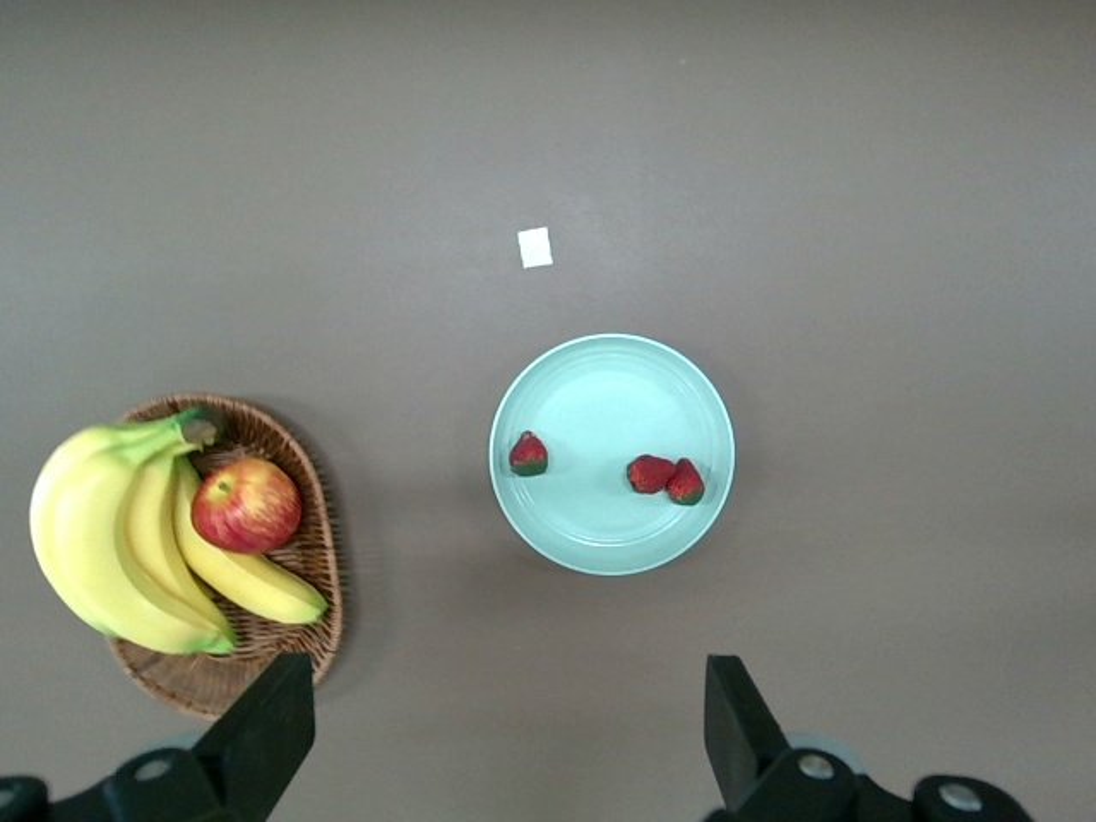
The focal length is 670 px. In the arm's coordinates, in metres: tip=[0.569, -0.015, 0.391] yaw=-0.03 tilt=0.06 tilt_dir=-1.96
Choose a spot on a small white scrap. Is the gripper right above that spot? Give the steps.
Small white scrap: pixel (535, 249)
Where the gripper would land: (551, 424)
Gap right in the image ≈ -0.010 m
Gap up in the image ≈ 0.143 m
Image right, in the arm's axes = (cos(yaw), sin(yaw)) = (cos(-0.03), sin(-0.03)) = (1.000, -0.030)
Image up, in the arm's axes = (-sin(yaw), cos(yaw)) = (0.030, 1.000)
Move = gap right · image right + gap up · image up = -0.010 · (1.000, -0.030) + 0.143 · (0.030, 1.000) = (-0.006, 0.143) m
Target = tip + move = (0.569, -0.015) + (-0.006, 0.143) = (0.563, 0.128) m
Length of the move = √((-0.006)² + 0.143²) = 0.143 m
Lined up (within 0.02 m)? 0.143 ≥ 0.02, so no
